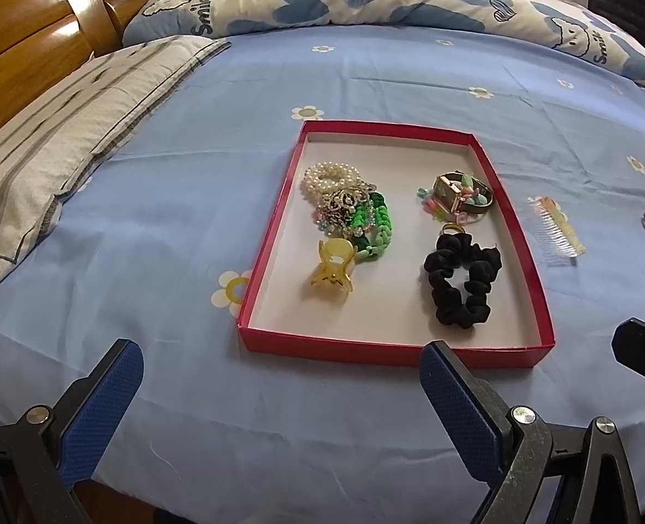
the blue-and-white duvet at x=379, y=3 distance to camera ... 28 inches.
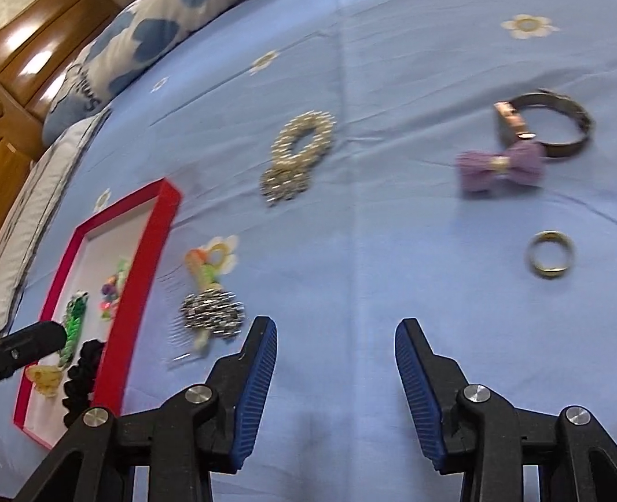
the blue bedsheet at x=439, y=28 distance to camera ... 11 inches.
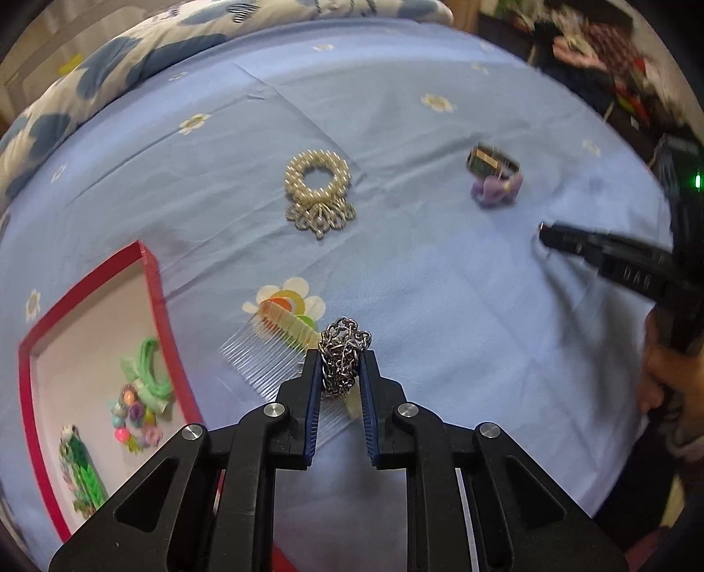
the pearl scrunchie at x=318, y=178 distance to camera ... 9 inches.
